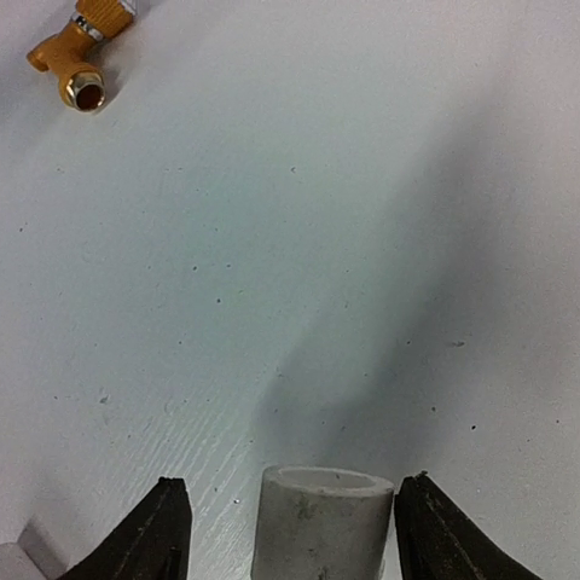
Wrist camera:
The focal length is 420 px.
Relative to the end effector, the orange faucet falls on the left.
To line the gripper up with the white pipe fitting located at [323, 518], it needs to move 0.3cm to the right.
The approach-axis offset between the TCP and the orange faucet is 20.0cm.
